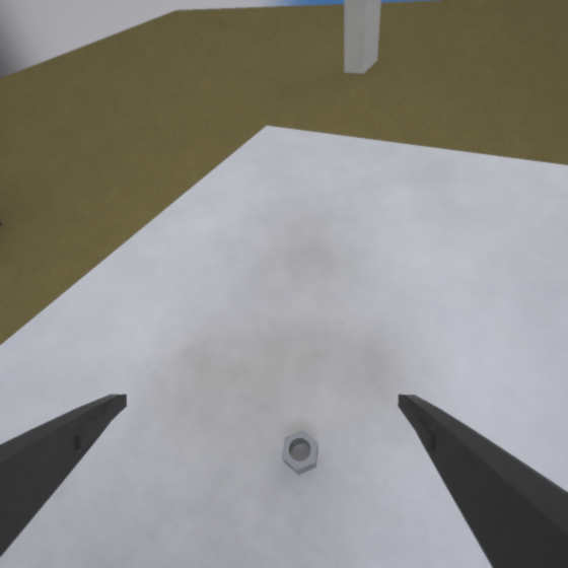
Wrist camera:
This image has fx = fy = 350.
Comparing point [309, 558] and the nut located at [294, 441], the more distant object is the nut located at [294, 441].
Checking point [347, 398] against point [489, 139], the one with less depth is point [347, 398].
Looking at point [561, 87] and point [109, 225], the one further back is point [561, 87].
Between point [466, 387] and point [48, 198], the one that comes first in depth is point [466, 387].
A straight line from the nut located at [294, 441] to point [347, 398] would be 0.038 meters long.
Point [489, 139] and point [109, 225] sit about 1.740 meters from each other.
